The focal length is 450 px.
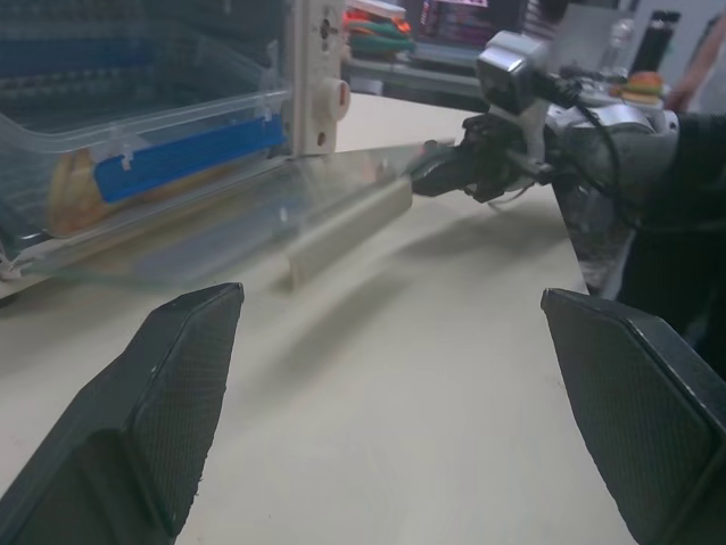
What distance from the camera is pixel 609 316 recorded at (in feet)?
0.255

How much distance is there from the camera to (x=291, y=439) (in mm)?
192

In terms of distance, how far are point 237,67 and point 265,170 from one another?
0.099 m

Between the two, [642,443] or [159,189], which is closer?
[642,443]

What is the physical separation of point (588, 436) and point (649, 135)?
1.204 ft

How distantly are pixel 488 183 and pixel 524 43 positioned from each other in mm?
104

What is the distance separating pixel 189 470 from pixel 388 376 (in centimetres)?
16.6

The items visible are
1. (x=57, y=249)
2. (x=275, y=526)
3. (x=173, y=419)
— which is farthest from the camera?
(x=57, y=249)

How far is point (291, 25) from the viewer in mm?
354

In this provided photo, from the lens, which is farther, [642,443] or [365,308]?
[365,308]

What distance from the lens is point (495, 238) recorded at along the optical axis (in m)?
0.374

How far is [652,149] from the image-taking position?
36.4 cm

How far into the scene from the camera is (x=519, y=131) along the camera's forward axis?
34.4cm

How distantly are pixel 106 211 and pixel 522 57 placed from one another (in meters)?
0.283

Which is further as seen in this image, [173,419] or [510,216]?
[510,216]

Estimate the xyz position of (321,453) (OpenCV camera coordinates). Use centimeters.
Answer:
(-1.7, 7.6, 18.8)

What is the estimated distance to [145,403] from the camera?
2.38 inches

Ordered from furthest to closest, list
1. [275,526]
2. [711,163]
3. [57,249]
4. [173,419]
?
[711,163]
[57,249]
[275,526]
[173,419]

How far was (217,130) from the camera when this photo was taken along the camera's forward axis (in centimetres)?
30.5

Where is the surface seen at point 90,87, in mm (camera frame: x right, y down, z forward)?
(-245, -167, 399)

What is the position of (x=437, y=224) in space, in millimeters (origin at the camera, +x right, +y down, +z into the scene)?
(64, -41, 386)

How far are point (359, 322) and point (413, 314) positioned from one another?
36 millimetres

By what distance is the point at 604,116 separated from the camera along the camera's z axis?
356mm
